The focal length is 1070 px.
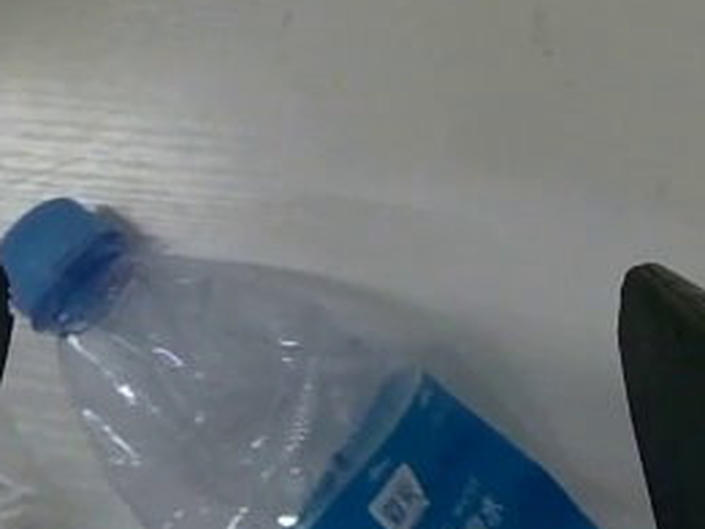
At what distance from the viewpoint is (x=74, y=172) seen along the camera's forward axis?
299 millimetres

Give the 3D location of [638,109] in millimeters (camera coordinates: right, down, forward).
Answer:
(78, -42, 289)

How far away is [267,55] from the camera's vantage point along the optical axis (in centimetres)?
29.5

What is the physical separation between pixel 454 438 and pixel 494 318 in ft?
0.149

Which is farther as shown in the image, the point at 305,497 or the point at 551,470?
the point at 551,470

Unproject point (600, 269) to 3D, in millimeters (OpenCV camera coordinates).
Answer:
(67, 1, 290)

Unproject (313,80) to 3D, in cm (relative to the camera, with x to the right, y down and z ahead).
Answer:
(-1.1, -5.2, 29.4)

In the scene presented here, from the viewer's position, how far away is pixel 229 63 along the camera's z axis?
29.6 centimetres

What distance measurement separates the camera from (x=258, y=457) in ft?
0.812

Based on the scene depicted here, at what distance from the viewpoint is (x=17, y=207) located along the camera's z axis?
0.301 meters

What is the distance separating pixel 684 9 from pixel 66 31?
0.174 m

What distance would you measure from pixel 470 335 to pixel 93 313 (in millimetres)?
100

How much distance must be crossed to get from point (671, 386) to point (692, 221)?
0.172m

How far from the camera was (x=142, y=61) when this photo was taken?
0.298m

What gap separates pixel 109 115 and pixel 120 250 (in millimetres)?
43

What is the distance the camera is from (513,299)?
0.958 ft

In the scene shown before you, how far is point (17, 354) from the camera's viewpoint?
30.2cm

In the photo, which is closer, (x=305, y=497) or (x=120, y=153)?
(x=305, y=497)

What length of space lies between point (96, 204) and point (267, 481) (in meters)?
0.101

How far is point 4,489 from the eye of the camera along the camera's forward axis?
0.302 meters
